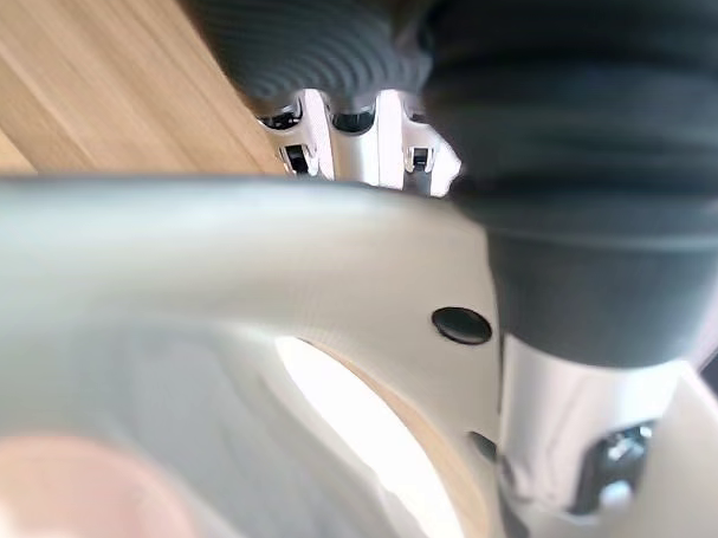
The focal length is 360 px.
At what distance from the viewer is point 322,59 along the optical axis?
71 millimetres

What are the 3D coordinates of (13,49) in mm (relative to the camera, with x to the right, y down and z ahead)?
(-120, -76, 127)

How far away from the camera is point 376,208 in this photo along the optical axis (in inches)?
2.86

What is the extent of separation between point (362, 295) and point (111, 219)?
63 millimetres

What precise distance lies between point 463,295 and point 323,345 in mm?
54

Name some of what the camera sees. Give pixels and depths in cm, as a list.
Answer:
- strap [336,254]: 8.4 cm

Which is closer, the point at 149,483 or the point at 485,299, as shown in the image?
the point at 485,299

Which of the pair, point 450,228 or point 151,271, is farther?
point 151,271

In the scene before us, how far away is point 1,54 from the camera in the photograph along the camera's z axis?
0.127m

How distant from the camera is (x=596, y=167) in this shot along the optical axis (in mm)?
40

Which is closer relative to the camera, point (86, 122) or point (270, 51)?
point (270, 51)

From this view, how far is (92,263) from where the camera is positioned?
0.093m

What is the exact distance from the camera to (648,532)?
6.4cm

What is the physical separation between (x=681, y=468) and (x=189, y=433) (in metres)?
0.138

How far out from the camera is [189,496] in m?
0.132

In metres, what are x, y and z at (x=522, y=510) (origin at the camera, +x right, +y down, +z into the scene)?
(0.029, 0.043, 0.062)

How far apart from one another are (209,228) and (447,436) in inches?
3.32

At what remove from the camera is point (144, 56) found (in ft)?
0.429
